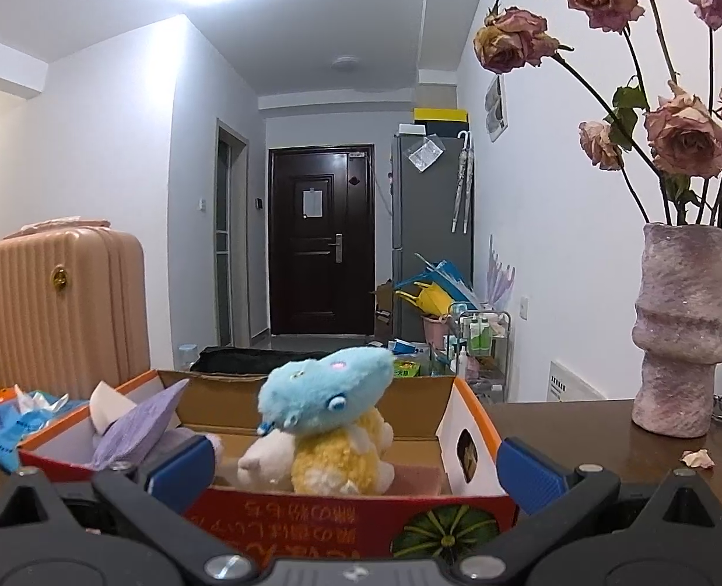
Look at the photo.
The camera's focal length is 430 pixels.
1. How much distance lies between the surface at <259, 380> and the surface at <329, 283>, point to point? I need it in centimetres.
Close to 441.6 cm.
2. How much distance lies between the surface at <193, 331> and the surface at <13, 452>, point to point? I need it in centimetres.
Close to 290.1 cm.
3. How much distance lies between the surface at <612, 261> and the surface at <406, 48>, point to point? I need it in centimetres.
Close to 310.9 cm.
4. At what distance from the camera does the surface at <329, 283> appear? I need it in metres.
The camera is 4.839 m from the surface at <329, 283>.
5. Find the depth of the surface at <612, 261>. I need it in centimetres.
The surface at <612, 261> sits about 99.0 cm away.
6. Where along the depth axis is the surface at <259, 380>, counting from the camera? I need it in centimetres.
That's 43.3 cm.
